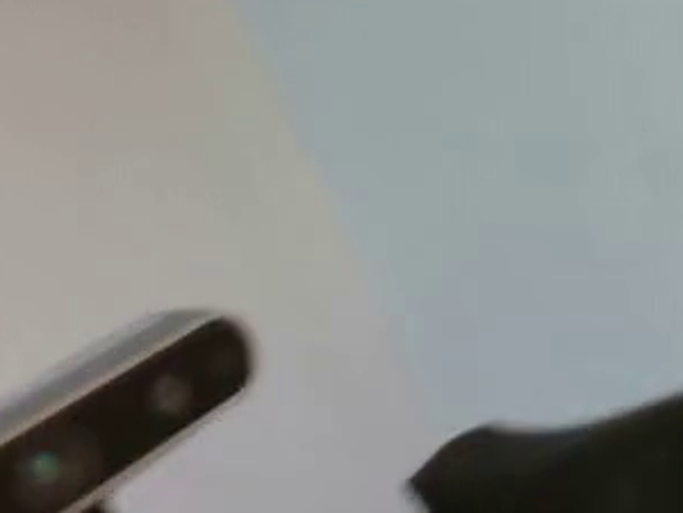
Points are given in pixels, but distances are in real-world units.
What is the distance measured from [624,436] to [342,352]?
0.795 m

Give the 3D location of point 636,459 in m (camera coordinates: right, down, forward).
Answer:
(0.051, 0.035, 0.239)

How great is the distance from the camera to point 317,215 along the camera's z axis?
103.2cm

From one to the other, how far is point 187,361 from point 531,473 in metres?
0.093

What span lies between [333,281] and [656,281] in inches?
11.38

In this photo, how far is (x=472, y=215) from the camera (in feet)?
3.026

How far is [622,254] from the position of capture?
0.829 metres

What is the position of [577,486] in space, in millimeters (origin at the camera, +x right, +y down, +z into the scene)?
(41, 40, 239)

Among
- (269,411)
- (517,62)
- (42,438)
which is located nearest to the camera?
(42,438)

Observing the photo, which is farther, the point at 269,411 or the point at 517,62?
the point at 269,411

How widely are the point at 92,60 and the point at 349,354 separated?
283 millimetres

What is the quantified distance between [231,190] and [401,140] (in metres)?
0.134

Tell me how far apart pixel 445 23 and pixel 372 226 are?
0.221m

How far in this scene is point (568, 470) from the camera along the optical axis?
9.42 inches

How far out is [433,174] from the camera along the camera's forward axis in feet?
3.052

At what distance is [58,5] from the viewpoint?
0.929m

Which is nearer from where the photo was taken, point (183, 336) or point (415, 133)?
point (183, 336)

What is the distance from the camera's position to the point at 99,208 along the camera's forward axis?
0.933m

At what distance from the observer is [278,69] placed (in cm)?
101.8

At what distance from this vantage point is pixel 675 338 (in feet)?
2.735

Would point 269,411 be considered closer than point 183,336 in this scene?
No

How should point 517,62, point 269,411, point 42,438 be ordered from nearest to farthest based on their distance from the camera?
point 42,438
point 517,62
point 269,411

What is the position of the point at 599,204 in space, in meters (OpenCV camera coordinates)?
(0.155, -0.031, 0.822)
